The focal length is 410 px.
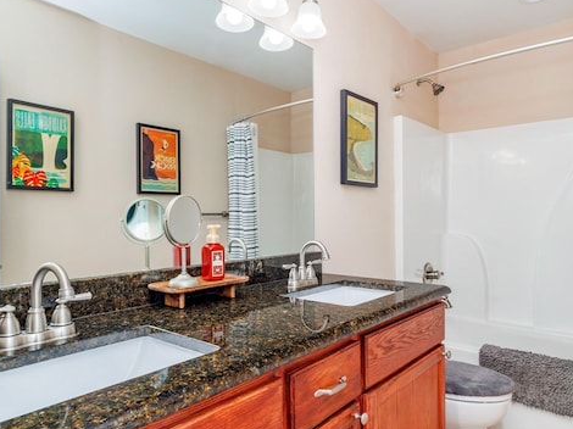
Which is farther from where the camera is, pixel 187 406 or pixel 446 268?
pixel 446 268

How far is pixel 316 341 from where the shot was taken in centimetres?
89

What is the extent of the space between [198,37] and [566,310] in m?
2.61

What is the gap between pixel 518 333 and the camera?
2.59 meters

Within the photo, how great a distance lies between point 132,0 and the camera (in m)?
1.25

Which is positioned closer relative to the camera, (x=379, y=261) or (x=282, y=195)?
(x=282, y=195)

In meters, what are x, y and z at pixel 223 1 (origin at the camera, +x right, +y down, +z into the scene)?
(-0.23, -0.77, 1.50)

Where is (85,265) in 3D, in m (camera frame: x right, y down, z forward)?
(-0.54, 0.14, 1.12)

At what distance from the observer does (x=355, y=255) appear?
6.95ft

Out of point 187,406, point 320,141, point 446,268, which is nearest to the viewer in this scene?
point 187,406

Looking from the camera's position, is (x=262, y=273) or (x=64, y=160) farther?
(x=262, y=273)

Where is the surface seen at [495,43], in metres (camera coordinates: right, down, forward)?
(1.45, -1.19, 2.79)

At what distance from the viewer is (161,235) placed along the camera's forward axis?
1.29m

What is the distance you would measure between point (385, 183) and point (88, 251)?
66.6 inches

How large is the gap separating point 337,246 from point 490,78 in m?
1.81

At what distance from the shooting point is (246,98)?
1593mm

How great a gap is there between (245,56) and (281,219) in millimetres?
668

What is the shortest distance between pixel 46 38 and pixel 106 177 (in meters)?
0.38

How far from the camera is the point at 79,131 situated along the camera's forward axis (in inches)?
44.4

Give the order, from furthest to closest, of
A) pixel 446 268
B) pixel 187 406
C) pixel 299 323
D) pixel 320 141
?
pixel 446 268, pixel 320 141, pixel 299 323, pixel 187 406

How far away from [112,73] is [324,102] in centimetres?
100

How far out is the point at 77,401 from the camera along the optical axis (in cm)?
60

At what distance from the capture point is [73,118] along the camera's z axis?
3.67 feet
